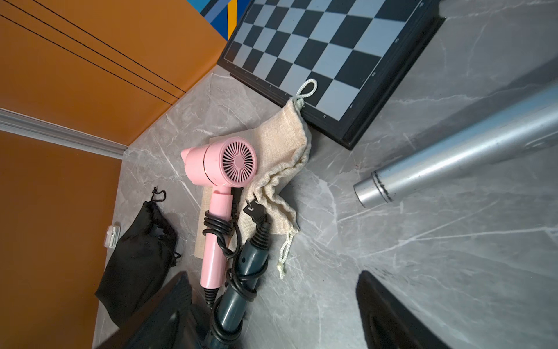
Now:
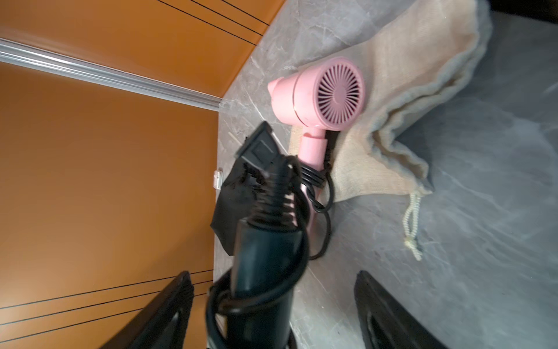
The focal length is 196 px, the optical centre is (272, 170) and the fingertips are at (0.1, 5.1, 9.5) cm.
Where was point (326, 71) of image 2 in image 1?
[228, 145]
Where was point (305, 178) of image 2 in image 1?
[216, 229]
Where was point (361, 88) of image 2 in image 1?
[254, 157]
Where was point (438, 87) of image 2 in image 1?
[294, 163]
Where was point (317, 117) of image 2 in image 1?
[223, 178]
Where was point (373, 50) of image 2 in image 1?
[260, 135]
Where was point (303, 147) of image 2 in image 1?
[213, 203]
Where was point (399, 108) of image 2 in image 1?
[276, 174]
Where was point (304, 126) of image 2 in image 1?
[213, 185]
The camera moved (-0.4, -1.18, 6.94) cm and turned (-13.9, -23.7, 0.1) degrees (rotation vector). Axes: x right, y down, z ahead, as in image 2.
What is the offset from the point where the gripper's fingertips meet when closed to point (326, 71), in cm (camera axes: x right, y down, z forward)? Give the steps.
Match in image 1: (228, 145)
Lens distortion: small, but non-square pixels can throw off triangulation
Depth by eye ~ 18.8 cm
Right of the camera ~ 5.2 cm
Down from the camera ~ -8.9 cm
Offset = (right, down, depth) - fingertips = (5.2, -8.9, 18.8) - (0.1, 5.1, 9.5) = (5.1, -14.0, 9.3) cm
Would closing now pinch that exact spot? no
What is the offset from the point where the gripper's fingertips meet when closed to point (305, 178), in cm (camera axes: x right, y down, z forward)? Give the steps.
Match in image 1: (216, 229)
Lens distortion: small
Without the rotation = (216, 229) rotated by (13.9, 23.7, -0.1) degrees = (300, 178)
Shift in x = 300 - 305 = -5 px, too small to triangulate
Depth by eye ~ 22.6 cm
Right of the camera = (x - centre x) * depth / focal length = (305 - 272) * 22.6 / 196 = 3.8 cm
Down from the camera = (y - centre y) * depth / focal length = (178 - 170) * 22.6 / 196 = 0.9 cm
Offset = (right, down, depth) - fingertips = (3.8, 0.9, 22.6) - (0.1, 5.1, 9.5) = (3.7, -4.2, 13.1) cm
Would closing now pinch that exact spot? no
